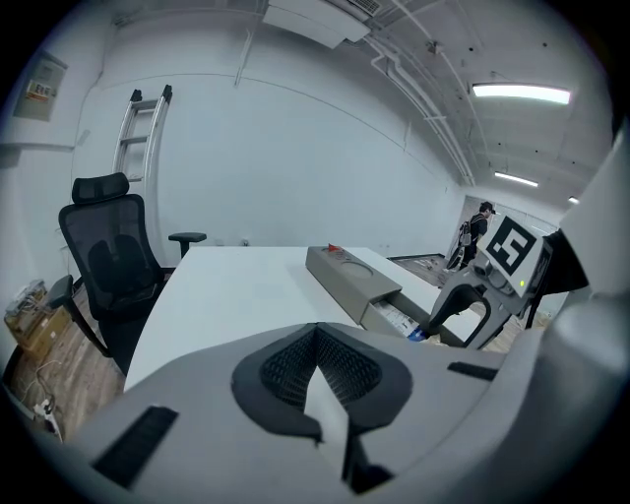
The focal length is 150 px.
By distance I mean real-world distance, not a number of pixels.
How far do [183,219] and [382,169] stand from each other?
105.61 inches

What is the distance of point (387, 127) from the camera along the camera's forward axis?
175.9 centimetres

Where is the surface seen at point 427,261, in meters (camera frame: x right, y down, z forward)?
(3.016, 0.297, 3.399)

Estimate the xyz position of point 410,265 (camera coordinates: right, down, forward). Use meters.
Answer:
(2.132, 0.334, 2.942)

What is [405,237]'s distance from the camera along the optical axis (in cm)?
288.9

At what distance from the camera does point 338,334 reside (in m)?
0.088

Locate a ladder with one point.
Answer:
(133, 139)

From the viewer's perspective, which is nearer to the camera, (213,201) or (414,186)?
(213,201)

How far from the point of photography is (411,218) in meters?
2.747

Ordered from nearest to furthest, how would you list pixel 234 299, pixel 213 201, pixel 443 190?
1. pixel 234 299
2. pixel 213 201
3. pixel 443 190

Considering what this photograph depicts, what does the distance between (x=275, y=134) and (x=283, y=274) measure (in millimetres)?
1599

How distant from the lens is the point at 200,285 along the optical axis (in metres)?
0.280

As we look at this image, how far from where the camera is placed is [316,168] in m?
1.630

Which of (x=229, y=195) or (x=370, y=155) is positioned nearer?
(x=229, y=195)

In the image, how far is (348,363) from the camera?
0.229 ft

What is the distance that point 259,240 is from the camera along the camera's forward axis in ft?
5.538

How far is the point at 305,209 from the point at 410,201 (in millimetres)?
2192

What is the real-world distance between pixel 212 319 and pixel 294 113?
75.92 inches
